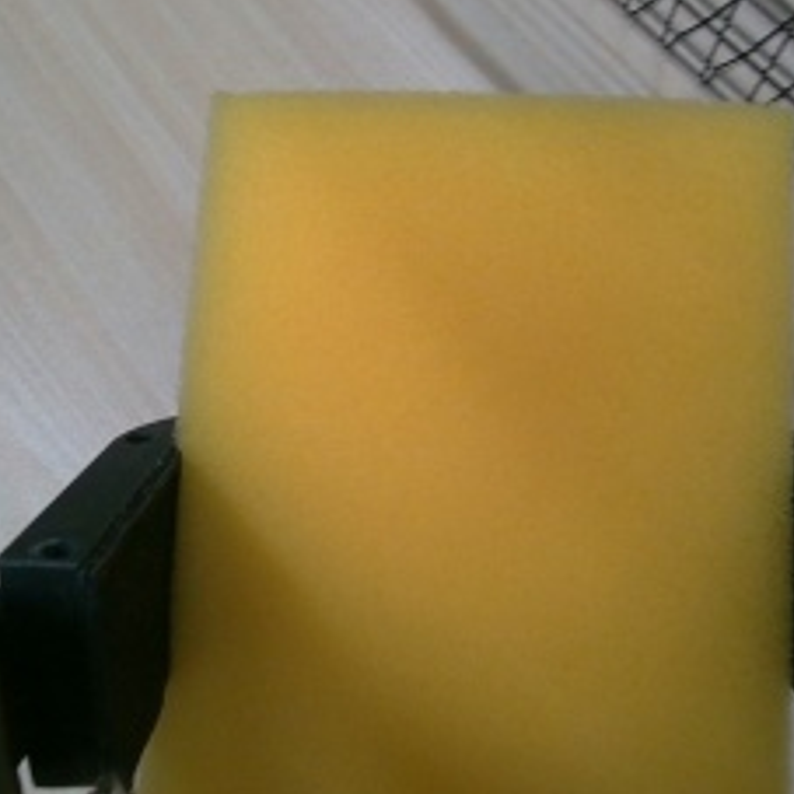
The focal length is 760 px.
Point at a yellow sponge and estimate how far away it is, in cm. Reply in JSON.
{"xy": [487, 397], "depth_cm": 8.0}
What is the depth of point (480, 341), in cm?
8.1
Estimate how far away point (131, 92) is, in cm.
20.1
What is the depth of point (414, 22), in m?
0.198
